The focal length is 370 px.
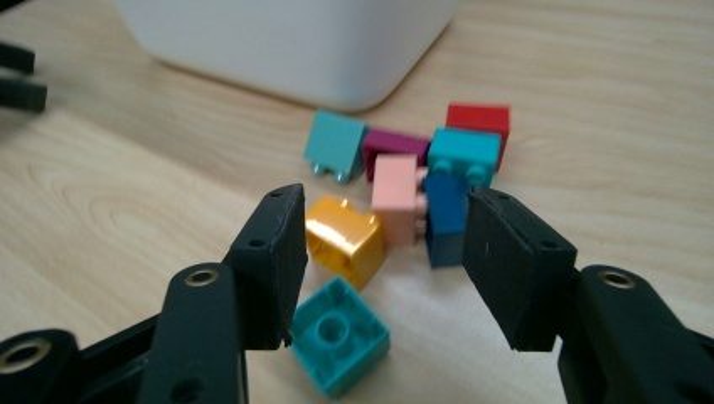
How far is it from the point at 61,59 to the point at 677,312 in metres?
0.504

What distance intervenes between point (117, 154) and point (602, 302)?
0.948ft

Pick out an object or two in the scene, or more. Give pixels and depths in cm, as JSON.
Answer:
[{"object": "upturned teal brick", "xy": [339, 334], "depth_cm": 14.5}, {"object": "gold brick", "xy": [342, 241], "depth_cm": 15.0}, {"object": "pink brick", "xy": [396, 197], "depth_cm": 16.1}, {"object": "dark blue brick", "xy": [445, 217], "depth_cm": 15.1}]

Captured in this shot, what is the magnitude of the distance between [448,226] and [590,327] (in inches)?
3.41

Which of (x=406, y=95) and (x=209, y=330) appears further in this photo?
(x=406, y=95)

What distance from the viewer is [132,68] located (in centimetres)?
32.8

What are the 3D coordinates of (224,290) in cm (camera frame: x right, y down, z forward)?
(-2.4, 1.6, 6.6)

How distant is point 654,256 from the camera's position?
163mm

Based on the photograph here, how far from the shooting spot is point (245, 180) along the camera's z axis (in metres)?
0.223

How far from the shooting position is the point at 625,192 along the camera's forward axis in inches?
7.34

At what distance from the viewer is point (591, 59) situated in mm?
258

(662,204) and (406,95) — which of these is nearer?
(662,204)

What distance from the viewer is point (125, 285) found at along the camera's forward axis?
0.614 feet

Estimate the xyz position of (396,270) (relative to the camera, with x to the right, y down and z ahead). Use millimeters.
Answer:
(20, 32, 174)

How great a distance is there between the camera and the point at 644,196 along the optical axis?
18.4 cm

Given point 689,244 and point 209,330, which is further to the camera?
point 689,244

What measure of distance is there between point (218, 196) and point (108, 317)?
82 mm

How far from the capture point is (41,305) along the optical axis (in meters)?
0.186
